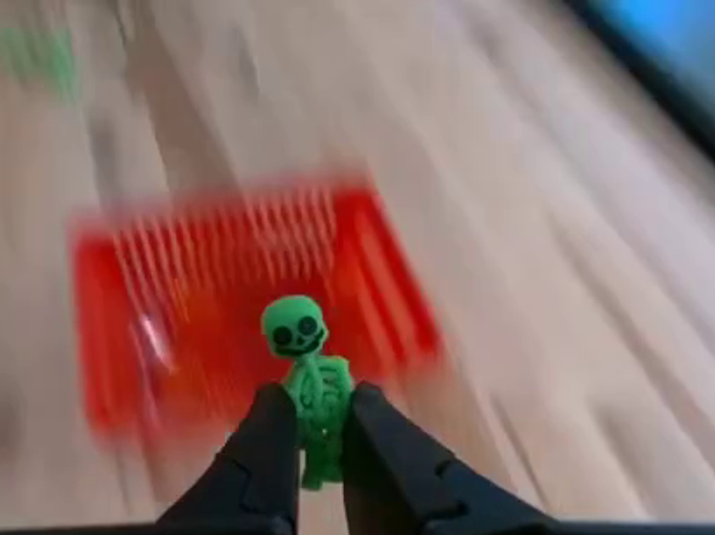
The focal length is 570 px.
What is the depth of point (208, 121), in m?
0.403
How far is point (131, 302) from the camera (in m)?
0.306
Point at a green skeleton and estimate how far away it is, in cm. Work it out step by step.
Position in the image: (307, 377)
Endpoints: (293, 297), (340, 481)
Span in the image = √((340 − 293)² + (481 − 297)²) = 190 px
Real span ≈ 3.5 cm
Distance from the camera = focal length × real span / span in the image = 570 × 3.5 / 190 = 10.5 cm
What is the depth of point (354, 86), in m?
0.430
